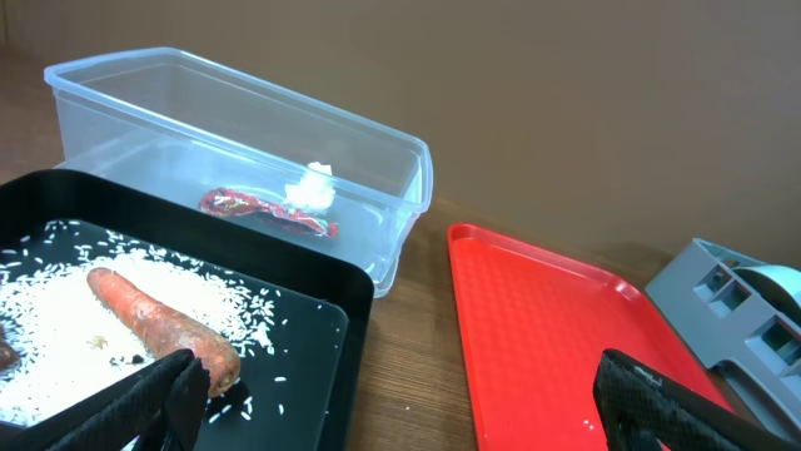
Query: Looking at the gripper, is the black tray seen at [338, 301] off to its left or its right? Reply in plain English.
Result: To center on the black tray seen at [338, 301], the arm must translate left.
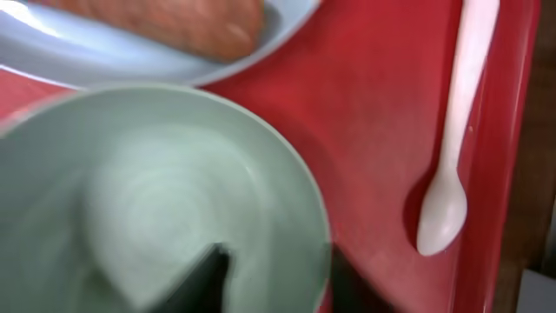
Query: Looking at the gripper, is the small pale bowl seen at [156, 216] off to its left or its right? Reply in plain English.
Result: To center on the small pale bowl seen at [156, 216], the arm must translate left.
